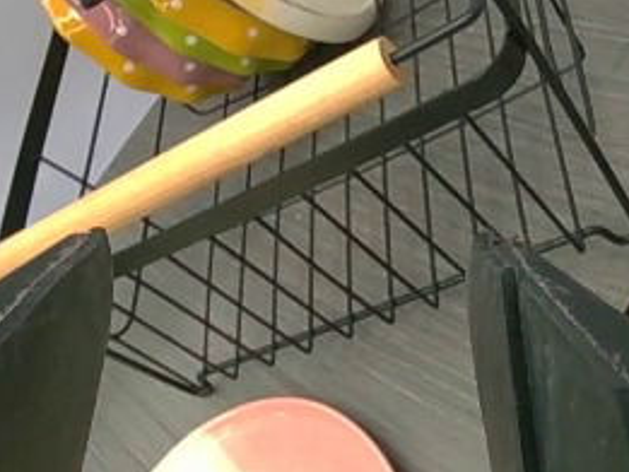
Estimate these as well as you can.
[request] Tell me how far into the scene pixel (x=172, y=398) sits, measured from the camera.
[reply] Approximately 23.7 inches
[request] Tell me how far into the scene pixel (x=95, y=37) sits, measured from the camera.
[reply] Approximately 23.4 inches
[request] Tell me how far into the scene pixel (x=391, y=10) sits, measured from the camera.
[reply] Approximately 25.7 inches
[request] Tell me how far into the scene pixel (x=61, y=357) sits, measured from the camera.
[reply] Approximately 4.9 inches
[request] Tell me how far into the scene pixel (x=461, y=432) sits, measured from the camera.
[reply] Approximately 18.1 inches
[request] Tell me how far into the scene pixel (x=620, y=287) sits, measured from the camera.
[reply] Approximately 17.5 inches
